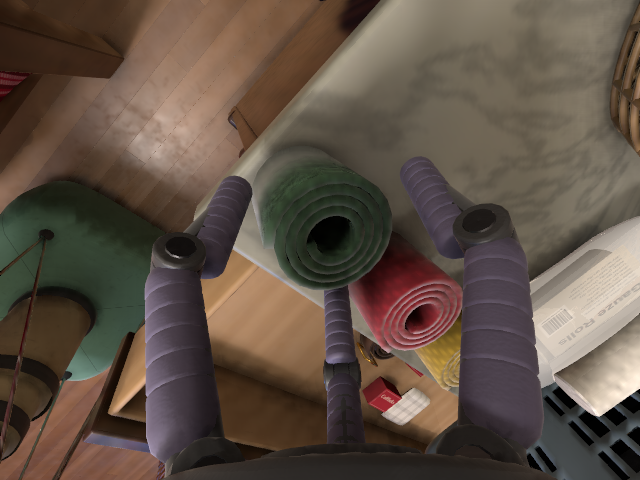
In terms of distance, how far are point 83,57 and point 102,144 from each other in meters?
0.307

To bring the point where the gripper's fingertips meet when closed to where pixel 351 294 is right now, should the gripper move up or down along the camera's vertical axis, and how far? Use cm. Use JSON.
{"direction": "down", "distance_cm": 4.1}

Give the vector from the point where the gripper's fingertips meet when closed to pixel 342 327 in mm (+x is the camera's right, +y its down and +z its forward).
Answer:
(6, 46, 5)

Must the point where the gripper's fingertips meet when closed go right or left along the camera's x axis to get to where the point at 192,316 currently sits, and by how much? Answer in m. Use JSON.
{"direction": "left", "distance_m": 0.035}

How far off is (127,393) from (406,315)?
290 millimetres

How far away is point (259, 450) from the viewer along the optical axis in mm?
387

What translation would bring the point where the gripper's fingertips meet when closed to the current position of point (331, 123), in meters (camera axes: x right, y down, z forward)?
(0.002, -0.061, 0.027)

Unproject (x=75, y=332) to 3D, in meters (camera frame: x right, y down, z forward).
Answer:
(-0.584, 0.221, 0.677)

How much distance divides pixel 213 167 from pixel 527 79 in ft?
2.782

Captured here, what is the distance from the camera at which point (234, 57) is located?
769mm

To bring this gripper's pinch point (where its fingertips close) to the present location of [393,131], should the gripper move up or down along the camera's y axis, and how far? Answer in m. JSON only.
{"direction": "up", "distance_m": 0.061}

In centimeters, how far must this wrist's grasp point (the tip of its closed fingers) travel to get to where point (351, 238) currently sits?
1.1

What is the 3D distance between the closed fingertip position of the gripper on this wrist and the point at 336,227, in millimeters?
13

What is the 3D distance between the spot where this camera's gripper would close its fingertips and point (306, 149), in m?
0.049

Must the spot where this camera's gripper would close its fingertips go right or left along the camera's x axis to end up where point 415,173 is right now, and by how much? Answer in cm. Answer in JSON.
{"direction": "right", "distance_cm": 3.1}

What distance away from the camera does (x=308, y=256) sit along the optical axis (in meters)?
0.121

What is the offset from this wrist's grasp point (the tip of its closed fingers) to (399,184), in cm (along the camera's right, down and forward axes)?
(4.8, -3.3, 5.9)

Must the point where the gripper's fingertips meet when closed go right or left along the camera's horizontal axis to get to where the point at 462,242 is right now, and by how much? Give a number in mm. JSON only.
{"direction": "right", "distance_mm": 33}

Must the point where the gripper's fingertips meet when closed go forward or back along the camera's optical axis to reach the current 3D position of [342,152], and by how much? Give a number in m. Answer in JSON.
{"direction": "forward", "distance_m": 0.037}

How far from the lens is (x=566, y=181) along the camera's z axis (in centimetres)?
23.4
